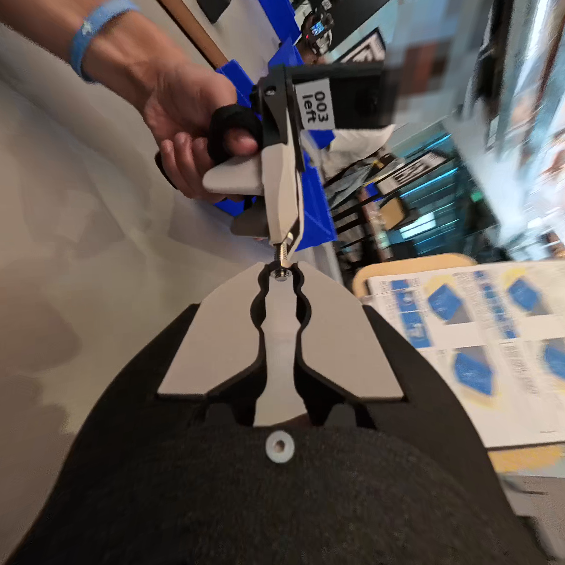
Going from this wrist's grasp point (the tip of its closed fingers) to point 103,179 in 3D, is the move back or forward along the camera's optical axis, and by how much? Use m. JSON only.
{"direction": "forward", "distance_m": 0.096}

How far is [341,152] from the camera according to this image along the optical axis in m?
1.26

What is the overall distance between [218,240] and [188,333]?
0.950 ft

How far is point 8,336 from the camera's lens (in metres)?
0.15

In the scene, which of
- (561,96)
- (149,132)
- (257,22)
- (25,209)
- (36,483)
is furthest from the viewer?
(561,96)

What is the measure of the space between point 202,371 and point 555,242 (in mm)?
6437

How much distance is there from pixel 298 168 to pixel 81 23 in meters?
0.19

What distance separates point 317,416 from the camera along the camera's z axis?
0.32 m

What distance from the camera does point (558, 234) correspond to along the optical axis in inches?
147.12

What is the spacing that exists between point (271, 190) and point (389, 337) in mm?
97

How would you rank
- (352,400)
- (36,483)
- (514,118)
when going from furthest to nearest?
(514,118)
(36,483)
(352,400)

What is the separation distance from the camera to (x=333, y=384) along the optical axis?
65mm

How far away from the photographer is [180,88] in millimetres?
176

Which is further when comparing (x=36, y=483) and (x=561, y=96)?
(x=561, y=96)

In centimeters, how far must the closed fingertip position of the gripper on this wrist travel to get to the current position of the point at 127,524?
11.8

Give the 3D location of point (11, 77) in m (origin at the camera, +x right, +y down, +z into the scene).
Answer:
(-0.230, -0.175, 0.202)

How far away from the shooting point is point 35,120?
0.21 meters

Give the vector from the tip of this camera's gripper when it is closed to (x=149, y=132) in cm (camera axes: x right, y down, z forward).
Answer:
(-17.4, -18.6, 16.7)

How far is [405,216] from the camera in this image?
100.92 inches

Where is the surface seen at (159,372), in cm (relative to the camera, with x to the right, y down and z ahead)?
(-3.6, 2.6, 6.8)

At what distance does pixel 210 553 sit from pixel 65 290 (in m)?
0.22

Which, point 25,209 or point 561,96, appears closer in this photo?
point 25,209

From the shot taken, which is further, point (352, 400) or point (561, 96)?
point (561, 96)

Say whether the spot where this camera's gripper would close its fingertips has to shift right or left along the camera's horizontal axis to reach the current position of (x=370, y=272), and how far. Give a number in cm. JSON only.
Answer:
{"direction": "right", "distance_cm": 17.0}

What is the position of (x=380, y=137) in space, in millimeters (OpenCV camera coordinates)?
(475, -707, 1155)

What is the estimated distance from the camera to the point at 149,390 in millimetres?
63

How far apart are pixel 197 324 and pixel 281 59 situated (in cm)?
103.4
